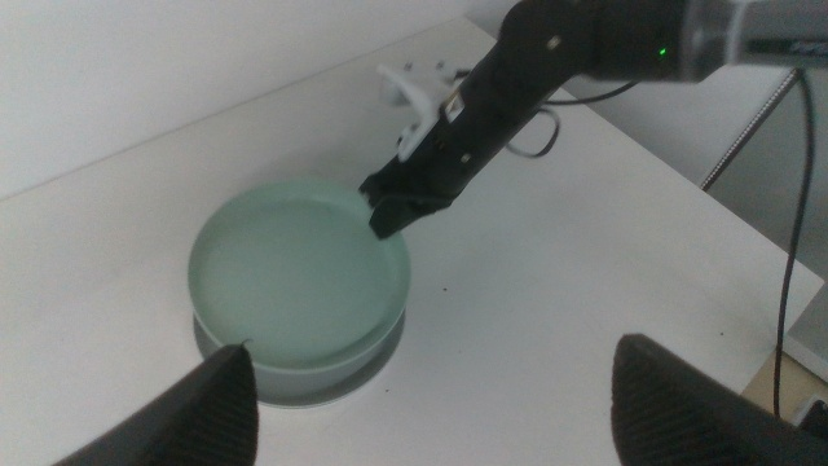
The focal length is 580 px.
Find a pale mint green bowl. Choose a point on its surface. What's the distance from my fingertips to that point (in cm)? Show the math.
Where the fingertips would meet: at (438, 376), depth ≈ 11.9 cm
Pale mint green bowl: at (300, 280), depth ≈ 49.7 cm
Ahead = object depth − fingertip depth = 49.7 − 11.9 = 37.8 cm
Right of the fingertips ≈ -10.5 cm
Down from the fingertips ≈ 0.9 cm
Total distance = √(ahead² + right² + down²) = √(37.8² + (-10.5)² + 0.9²) = 39.2 cm
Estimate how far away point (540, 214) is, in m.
0.668
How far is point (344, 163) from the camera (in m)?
0.679
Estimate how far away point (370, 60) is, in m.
0.801
